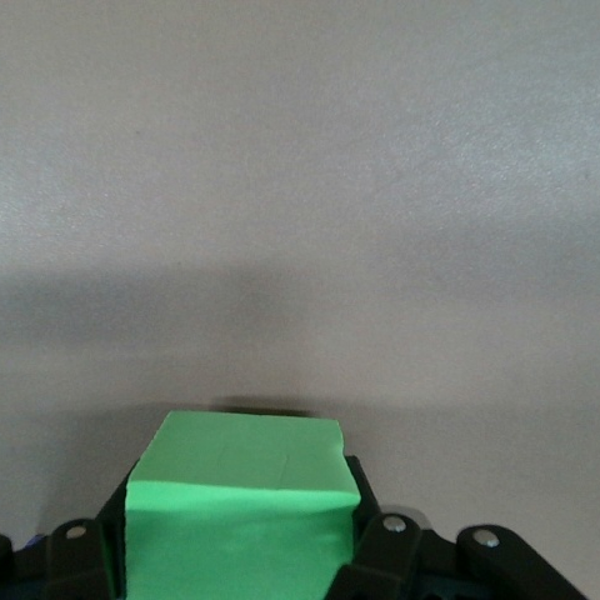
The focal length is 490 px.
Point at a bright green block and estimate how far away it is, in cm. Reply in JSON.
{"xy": [241, 500], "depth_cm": 11.3}
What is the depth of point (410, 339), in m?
0.185
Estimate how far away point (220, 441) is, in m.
0.139
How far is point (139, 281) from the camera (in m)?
0.187
